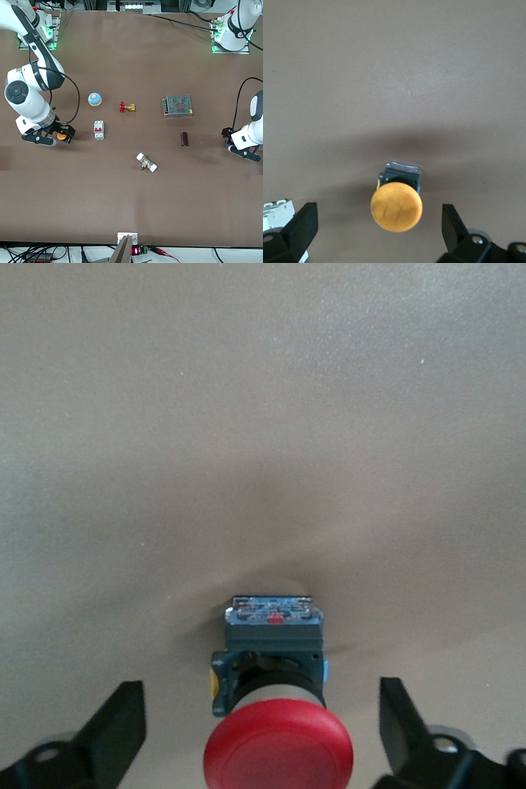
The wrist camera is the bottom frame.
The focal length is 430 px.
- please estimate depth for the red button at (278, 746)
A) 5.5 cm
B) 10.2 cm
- B)
